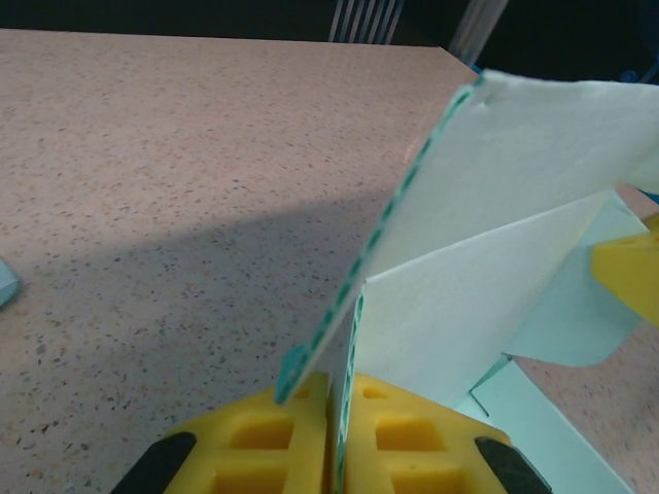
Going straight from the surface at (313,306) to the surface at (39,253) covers 161 mm.
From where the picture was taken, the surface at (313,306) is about 253 mm away.
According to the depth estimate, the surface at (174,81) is 387 mm from the camera.
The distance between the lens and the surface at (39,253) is 225 mm.
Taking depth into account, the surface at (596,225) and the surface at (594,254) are 13 mm apart.
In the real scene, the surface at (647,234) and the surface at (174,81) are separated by 392 mm, point to point.
